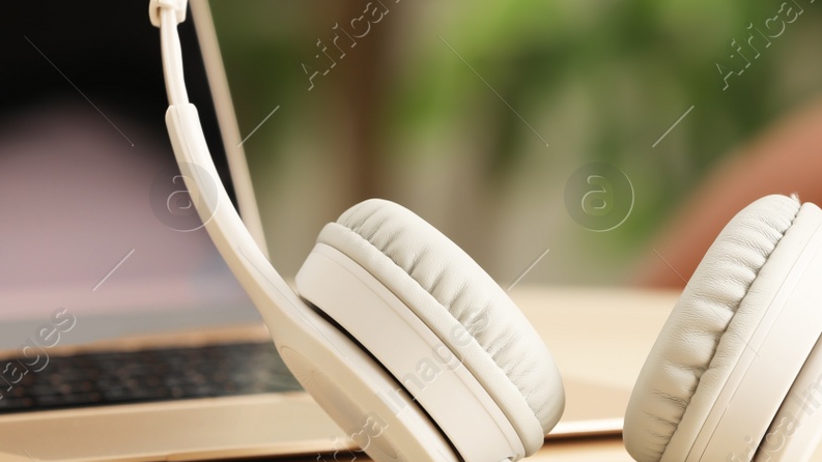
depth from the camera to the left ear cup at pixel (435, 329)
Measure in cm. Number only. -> 46.0
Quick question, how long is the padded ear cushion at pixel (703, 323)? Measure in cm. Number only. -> 6.4
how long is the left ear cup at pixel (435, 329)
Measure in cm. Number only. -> 6.5
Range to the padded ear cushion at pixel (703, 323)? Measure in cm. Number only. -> 46.1
